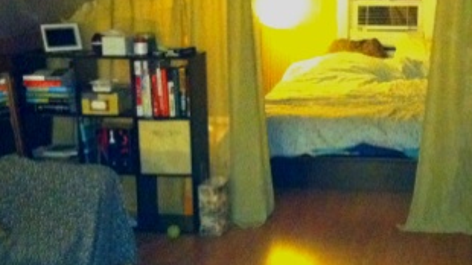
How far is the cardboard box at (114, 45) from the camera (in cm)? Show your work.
Edges: (100, 44), (128, 44)
Physical size: about 16.2 cm
Size in the image = 128 - 100 = 28 px
Focal length: about 820 px
Depth = focal length * physical size / size in the image = 820 * 16.2 / 28 = 474.4 cm
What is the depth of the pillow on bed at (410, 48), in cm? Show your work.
Edges: (393, 44), (430, 44)
Physical size: about 31.3 cm
Size in the image = 430 - 393 = 37 px
Depth = focal length * physical size / size in the image = 820 * 31.3 / 37 = 693.7 cm
